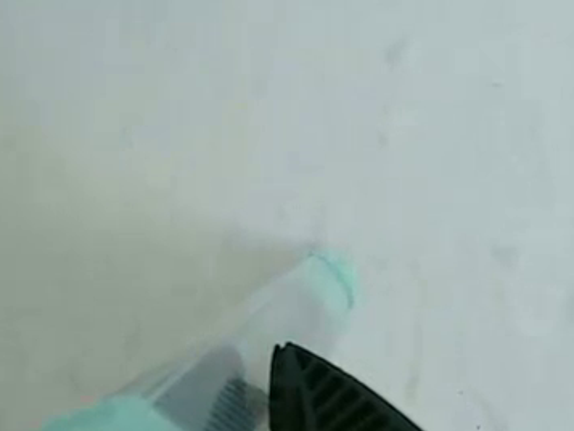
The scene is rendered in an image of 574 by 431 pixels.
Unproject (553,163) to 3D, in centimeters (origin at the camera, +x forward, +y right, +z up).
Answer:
(25.9, 9.5, 1.8)

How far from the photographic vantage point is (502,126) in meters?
0.261

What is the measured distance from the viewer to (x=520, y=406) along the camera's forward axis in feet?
0.823

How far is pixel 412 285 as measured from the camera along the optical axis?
257 millimetres

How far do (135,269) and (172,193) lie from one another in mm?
31

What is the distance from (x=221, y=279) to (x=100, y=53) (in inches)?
3.73

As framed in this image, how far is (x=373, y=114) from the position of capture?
0.264 meters

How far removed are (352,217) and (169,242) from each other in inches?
2.65

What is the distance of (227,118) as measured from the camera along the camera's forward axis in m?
0.267

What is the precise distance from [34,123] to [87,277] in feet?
0.199

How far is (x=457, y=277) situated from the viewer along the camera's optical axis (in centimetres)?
25.6

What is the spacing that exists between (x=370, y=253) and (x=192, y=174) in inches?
2.80

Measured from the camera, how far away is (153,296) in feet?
0.861

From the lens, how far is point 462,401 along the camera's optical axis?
25.1 cm

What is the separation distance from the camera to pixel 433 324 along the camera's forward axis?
0.255 meters

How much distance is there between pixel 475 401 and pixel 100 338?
136 mm

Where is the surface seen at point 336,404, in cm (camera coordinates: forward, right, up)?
(11.8, 0.8, -3.1)

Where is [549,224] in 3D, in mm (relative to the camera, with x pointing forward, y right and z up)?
(257, 93, -3)
